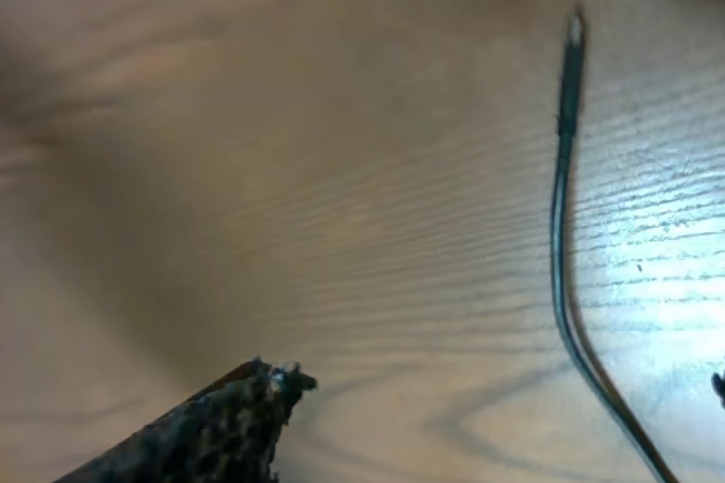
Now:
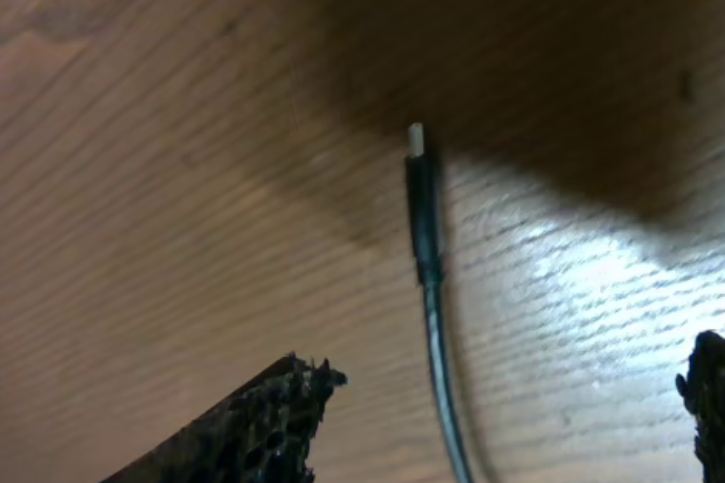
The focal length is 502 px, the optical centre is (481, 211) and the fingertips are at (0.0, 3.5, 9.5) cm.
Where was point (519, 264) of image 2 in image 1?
[627, 138]
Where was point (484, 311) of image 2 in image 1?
[593, 172]
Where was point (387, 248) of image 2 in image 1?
[533, 116]
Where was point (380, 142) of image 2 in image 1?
[547, 31]
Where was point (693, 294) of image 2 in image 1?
out of view
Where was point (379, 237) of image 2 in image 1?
[529, 109]
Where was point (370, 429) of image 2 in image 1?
[487, 260]
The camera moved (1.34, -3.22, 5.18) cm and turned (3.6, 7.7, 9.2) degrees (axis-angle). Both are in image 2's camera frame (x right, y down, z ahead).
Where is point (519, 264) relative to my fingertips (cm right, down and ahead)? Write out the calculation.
Same point in image 1: (627, 138)
Lens distortion: small
With the camera's turn undone = (627, 138) rotated by (-3.6, -7.7, -9.2) degrees = (545, 155)
Disparity in y = 155 − 264 = -109 px
Pixels from centre = 155 − 211 = -56 px
Depth = (focal length × move down − pixels from centre × move ahead) / disparity = (502 × (-3.22) − (-56) × 5.18) / (-109) = (-1616.44 − (-290.08)) / (-109) = -1326.36 / (-109) = 12.2 cm
Right of the camera = (x − centre x) × depth / focal length = (519 − 481) × 12.2 / 502 = 0.9 cm
Down from the camera = (y − centre y) × depth / focal length = (264 − 211) × 12.2 / 502 = 1.3 cm
Offset = (right, down, depth) − fingertips = (0.9, 1.3, 12.2) − (0.0, 3.5, 9.5) = (0.9, -2.2, 2.7) cm
Between the fingers? no
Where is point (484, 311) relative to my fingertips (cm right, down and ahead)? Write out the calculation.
Same point in image 1: (593, 172)
Lens distortion: small
With the camera's turn undone = (593, 172) rotated by (-3.6, -7.7, -9.2) degrees = (519, 192)
Disparity in y = 192 − 311 = -119 px
Pixels from centre = 192 − 211 = -19 px
Depth = (focal length × move down − pixels from centre × move ahead) / disparity = (502 × (-3.22) − (-19) × 5.18) / (-119) = (-1616.44 − (-98.42)) / (-119) = -1518.02 / (-119) = 12.8 cm
Right of the camera = (x − centre x) × depth / focal length = (484 − 481) × 12.8 / 502 = 0.1 cm
Down from the camera = (y − centre y) × depth / focal length = (311 − 211) × 12.8 / 502 = 2.5 cm
Offset = (right, down, depth) − fingertips = (0.1, 2.5, 12.8) − (0.0, 3.5, 9.5) = (0.1, -1.0, 3.3) cm
Between the fingers? no
